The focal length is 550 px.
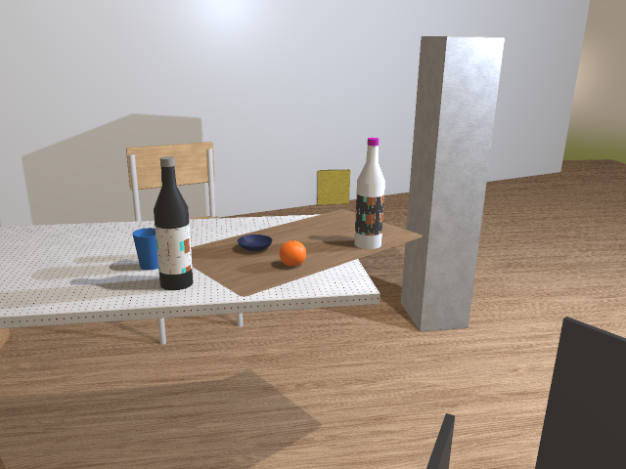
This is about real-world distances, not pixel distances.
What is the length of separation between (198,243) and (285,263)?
0.994 ft

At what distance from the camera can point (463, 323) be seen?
273.7 cm

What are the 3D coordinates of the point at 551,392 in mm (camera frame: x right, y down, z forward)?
(513, 340, 1189)

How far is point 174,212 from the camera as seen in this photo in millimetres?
1209

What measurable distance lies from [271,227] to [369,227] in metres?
0.337

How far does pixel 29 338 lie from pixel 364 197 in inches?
76.33

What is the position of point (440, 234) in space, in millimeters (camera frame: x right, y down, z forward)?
(589, 2, 2548)

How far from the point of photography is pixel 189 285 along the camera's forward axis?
1287 mm

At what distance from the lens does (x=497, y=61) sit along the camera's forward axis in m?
2.316

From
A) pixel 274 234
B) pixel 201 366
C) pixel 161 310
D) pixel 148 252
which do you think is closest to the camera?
pixel 161 310

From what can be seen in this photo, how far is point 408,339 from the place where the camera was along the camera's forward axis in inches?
104.03

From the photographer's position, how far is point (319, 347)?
100.97 inches

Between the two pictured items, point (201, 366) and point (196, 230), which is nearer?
point (196, 230)

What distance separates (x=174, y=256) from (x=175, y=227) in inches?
2.73

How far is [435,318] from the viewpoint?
106.23 inches

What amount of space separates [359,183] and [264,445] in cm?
103.9

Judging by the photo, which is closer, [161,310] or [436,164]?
[161,310]

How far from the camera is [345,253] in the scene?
4.916ft

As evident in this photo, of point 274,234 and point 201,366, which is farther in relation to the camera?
point 201,366

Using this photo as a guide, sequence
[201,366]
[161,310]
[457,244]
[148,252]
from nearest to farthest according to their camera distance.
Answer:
[161,310] < [148,252] < [201,366] < [457,244]

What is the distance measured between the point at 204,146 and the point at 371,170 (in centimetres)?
149.8

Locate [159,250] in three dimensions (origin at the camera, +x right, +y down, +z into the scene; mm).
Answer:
(-345, 36, 1244)

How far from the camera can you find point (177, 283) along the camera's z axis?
126.5 cm
